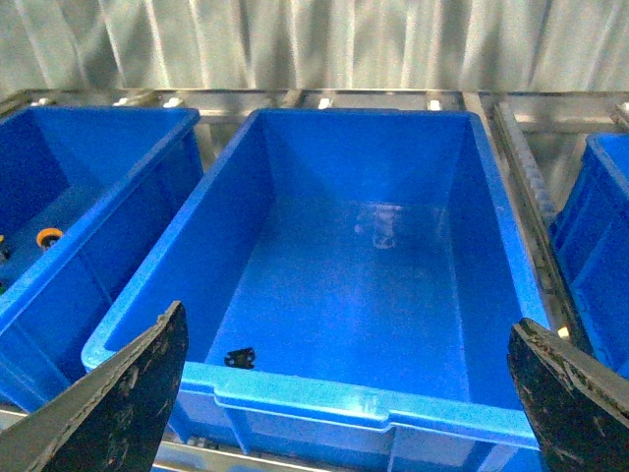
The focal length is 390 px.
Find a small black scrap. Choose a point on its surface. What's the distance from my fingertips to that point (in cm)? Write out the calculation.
Where the fingertips would meet: pixel (345, 328), depth ≈ 10.0 cm
Small black scrap: pixel (241, 359), depth ≈ 48.3 cm
Ahead = object depth − fingertip depth = 48.3 − 10.0 = 38.3 cm
Right of the fingertips ≈ -9.9 cm
Down from the fingertips ≈ 12.4 cm
Distance = √(ahead² + right² + down²) = √(38.3² + (-9.9)² + 12.4²) = 41.5 cm
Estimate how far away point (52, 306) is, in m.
0.395
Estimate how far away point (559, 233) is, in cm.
58.4
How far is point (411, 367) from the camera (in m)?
0.468
